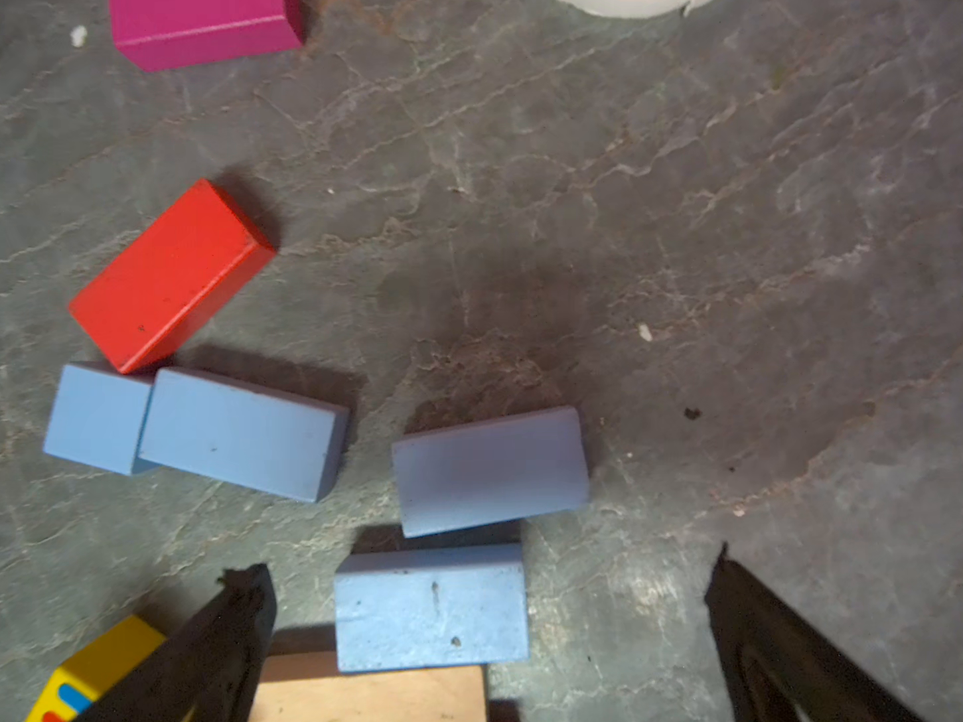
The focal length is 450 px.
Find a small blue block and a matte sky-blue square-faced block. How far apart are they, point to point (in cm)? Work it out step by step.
Small blue block: at (425, 606), depth ≈ 13.9 cm
Matte sky-blue square-faced block: at (478, 474), depth ≈ 14.3 cm
Gap in the image plane ≈ 4.1 cm
Depth gap = 14.3 - 13.9 = 0.4 cm
Total distance = √(gap in the image plane² + depth gap²) = √(4.1² + 0.4²) = 4.1 cm
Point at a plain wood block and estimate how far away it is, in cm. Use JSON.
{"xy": [318, 706], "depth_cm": 13.9}
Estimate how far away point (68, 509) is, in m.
0.158
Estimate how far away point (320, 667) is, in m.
0.145
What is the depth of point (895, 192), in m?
0.157
